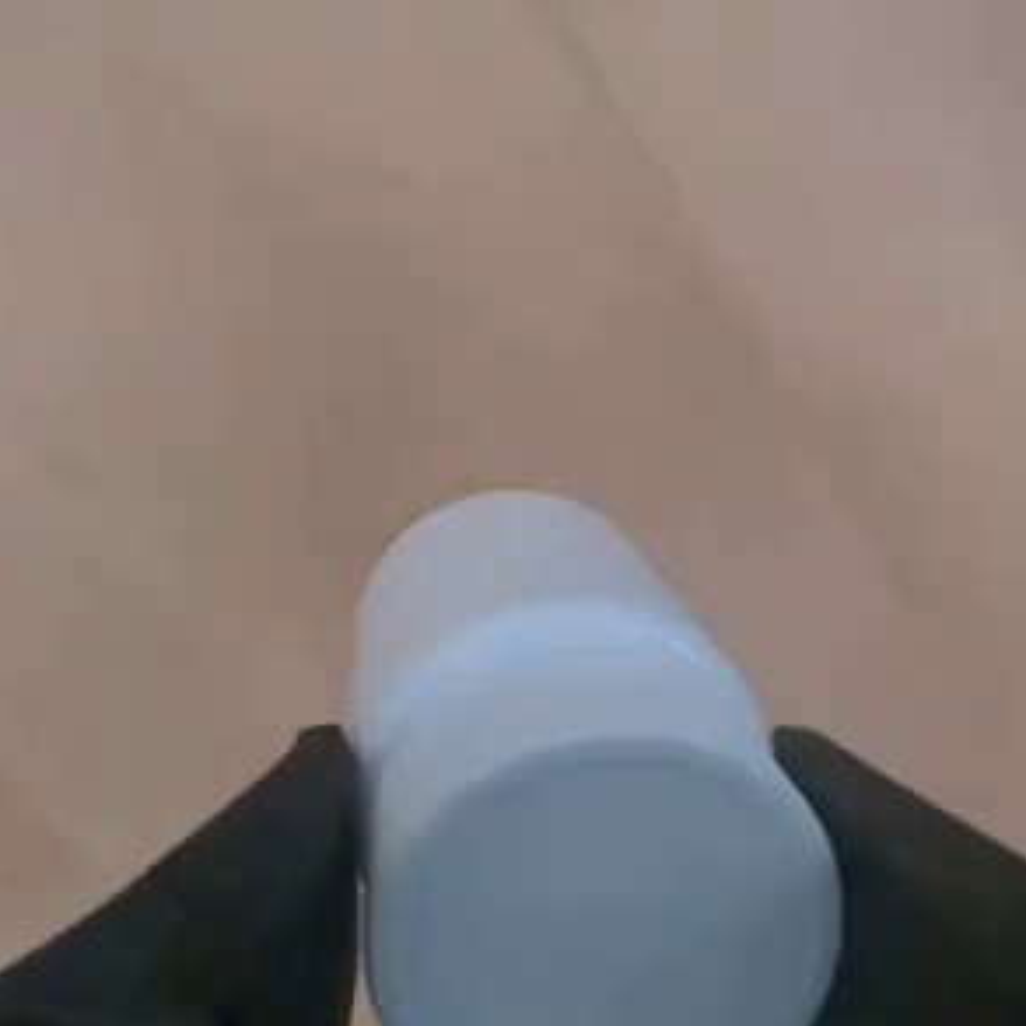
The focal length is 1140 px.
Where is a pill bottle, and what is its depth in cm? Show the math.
Position in the image: (579, 859)
Edge pixels: (365, 829), (802, 800)
Span in pixels = sqrt((802 - 365)**2 + (829 - 800)**2) = 438 px
Real span ~ 3.2 cm
Distance = focal length * real span / span in pixels = 1140 * 3.2 / 438 = 8.3 cm
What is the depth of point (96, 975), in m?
0.062
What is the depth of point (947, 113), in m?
0.189
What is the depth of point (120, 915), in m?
0.070
